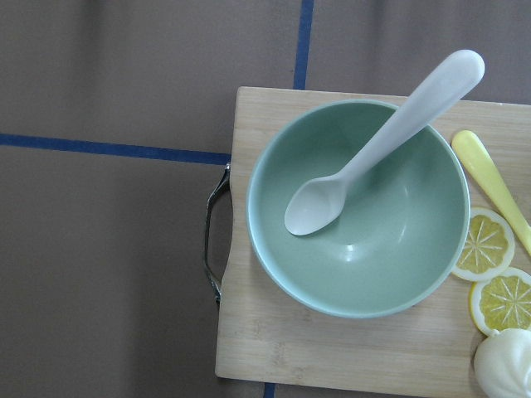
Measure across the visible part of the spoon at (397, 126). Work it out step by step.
Actual size: about 16.1 cm
Edges: (288, 230), (476, 53)
Size in pixels = sqrt((476 - 288)^2 + (230 - 53)^2) = 258 px
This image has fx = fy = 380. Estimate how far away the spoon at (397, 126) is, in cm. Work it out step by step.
Depth = focal length * actual size / size in pixels = 380 * 16.1 / 258 = 23.7 cm
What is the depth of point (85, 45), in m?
0.335
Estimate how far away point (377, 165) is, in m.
0.277
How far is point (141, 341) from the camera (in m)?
0.331
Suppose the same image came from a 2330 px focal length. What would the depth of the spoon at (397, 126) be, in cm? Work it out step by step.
Depth = focal length * actual size / size in pixels = 2330 * 16.1 / 258 = 145.4 cm
